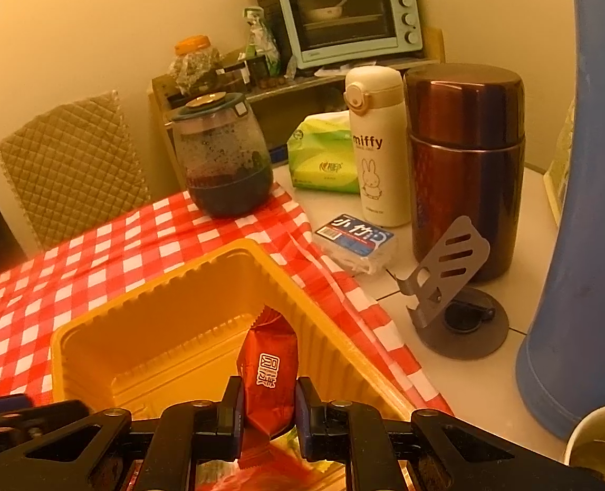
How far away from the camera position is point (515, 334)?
1.007 feet

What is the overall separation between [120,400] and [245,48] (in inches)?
49.54

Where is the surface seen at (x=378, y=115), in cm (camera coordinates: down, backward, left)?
(-13.6, -39.1, -8.0)

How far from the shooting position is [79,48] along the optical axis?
1.066 metres

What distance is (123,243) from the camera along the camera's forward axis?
562 millimetres

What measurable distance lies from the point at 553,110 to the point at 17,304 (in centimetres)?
118.0

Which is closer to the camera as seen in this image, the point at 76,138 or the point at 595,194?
the point at 595,194

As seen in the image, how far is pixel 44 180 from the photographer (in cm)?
102.2

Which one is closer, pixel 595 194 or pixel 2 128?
pixel 595 194

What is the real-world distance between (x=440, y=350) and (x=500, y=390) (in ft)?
0.206

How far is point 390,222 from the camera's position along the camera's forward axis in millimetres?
462

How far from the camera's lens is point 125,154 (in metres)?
1.101

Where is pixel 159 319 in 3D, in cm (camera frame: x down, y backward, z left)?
(6.7, -34.5, 13.3)

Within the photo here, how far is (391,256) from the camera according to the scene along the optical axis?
0.407m

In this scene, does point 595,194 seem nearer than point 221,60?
Yes

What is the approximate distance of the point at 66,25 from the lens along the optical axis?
1013 mm

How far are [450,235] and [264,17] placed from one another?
112.6 cm
